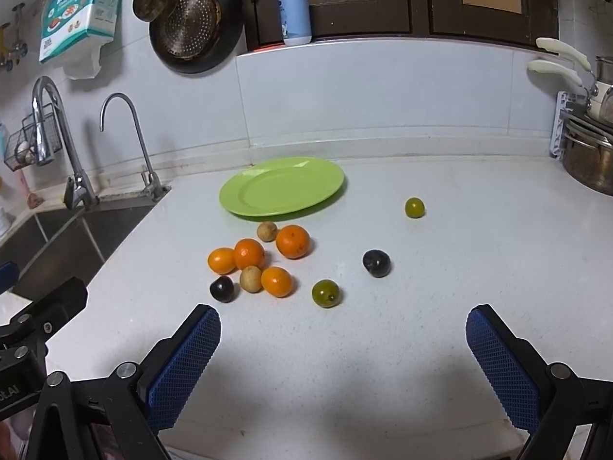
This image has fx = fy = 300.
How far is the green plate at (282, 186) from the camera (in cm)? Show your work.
Real span ≈ 21.8 cm
Opposite edges: (220, 204), (343, 170)
Apparent span = √((343 − 220)² + (204 − 170)²) = 128 px
Distance from the camera = focal length × real span / apparent span = 300 × 21.8 / 128 = 51.1 cm
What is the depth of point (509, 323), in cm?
24.7
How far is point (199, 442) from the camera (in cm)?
16.5
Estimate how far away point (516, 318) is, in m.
0.251
